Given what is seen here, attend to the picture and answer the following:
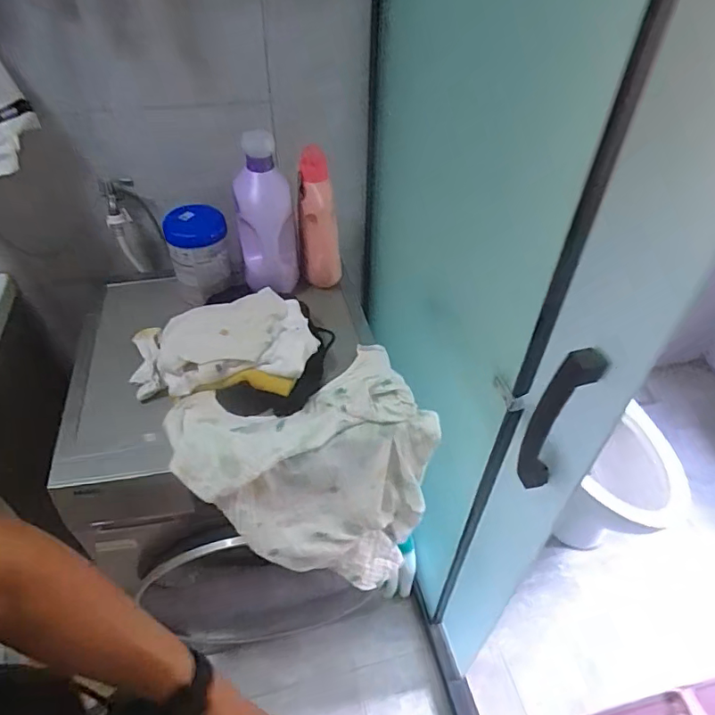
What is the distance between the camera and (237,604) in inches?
48.70

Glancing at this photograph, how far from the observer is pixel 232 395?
0.89m

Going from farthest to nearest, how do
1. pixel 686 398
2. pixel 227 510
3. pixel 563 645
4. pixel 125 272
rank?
pixel 686 398 > pixel 563 645 > pixel 125 272 > pixel 227 510

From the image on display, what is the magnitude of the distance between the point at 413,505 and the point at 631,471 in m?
0.71

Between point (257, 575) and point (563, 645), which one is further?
point (563, 645)

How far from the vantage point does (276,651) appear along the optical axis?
4.617 feet

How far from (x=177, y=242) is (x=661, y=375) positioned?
75.25 inches

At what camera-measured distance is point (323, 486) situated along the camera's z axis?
2.855 ft

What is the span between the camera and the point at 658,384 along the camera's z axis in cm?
202.8

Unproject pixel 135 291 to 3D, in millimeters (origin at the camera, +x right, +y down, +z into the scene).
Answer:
(-528, -156, 1190)

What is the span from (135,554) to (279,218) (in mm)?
704

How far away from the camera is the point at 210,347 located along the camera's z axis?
89.0 cm

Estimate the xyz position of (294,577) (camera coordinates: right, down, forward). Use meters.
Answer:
(-0.158, 0.552, 1.253)

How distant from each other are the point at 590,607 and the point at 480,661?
1.371ft

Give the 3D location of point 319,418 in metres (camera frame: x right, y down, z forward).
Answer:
(-0.066, 0.106, 0.866)

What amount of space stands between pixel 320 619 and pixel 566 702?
0.74m

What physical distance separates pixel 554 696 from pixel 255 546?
1.09m

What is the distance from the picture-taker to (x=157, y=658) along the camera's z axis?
0.41 metres

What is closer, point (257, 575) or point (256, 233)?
point (256, 233)

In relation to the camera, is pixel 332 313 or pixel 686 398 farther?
pixel 686 398

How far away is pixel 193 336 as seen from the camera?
0.93m

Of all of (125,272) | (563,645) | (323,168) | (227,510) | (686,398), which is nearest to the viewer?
(227,510)

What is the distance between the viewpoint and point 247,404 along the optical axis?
88.3 cm
